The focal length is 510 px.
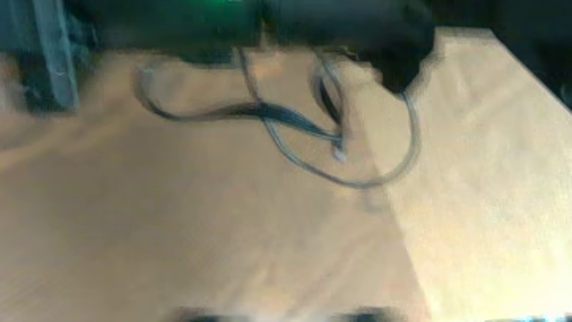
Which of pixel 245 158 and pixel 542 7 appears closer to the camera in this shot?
pixel 542 7

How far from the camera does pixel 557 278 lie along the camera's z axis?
70.8 cm

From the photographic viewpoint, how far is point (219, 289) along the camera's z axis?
16.61 inches

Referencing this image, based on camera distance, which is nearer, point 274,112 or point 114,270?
point 114,270

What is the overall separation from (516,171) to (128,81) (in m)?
0.531

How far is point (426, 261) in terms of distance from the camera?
779mm

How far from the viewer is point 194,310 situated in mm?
393

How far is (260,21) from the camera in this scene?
0.145m

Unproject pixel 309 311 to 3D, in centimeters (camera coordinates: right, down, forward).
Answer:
(2.4, 15.5, 53.1)

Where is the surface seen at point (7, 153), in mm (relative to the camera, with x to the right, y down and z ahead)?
(-161, -4, 293)

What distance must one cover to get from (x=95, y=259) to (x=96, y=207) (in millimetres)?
34

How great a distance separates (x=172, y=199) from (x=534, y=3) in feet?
1.074

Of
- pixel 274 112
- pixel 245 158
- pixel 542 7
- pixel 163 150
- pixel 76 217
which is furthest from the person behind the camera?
pixel 274 112

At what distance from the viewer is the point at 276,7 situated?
142 mm

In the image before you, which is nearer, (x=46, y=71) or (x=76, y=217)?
(x=46, y=71)

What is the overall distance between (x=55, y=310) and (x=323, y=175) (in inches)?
15.17

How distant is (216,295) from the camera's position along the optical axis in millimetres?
419

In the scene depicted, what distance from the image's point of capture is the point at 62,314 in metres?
0.299

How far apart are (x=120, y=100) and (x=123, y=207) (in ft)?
0.263

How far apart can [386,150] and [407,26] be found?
2.050 ft

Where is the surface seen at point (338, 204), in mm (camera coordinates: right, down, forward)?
(65, 54, 648)

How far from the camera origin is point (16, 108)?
0.304 metres

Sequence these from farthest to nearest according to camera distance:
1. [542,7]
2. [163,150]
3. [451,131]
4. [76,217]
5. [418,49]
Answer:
1. [451,131]
2. [163,150]
3. [76,217]
4. [418,49]
5. [542,7]
